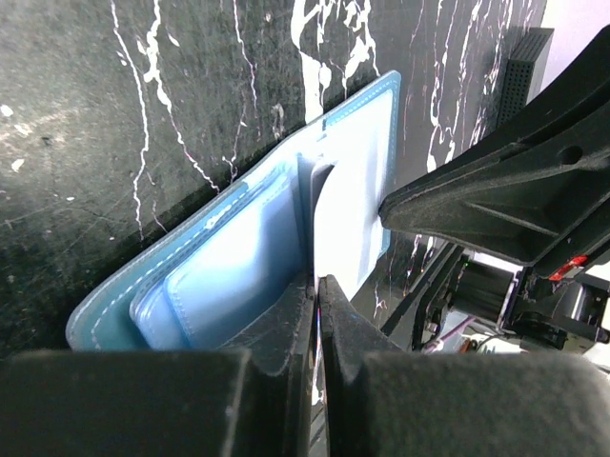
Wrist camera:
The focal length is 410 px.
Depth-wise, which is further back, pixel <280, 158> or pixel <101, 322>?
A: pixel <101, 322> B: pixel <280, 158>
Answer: B: pixel <280, 158>
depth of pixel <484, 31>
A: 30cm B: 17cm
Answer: A: 30cm
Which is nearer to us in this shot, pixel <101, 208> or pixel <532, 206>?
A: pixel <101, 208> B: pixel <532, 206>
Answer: A: pixel <101, 208>
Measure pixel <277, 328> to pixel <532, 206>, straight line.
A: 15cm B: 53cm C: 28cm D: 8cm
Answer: A: 15cm
